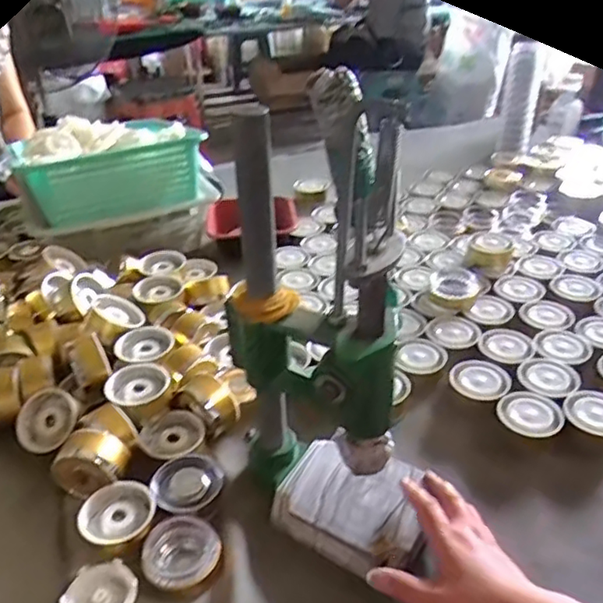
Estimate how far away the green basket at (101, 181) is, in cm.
98.3
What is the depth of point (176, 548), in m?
0.527
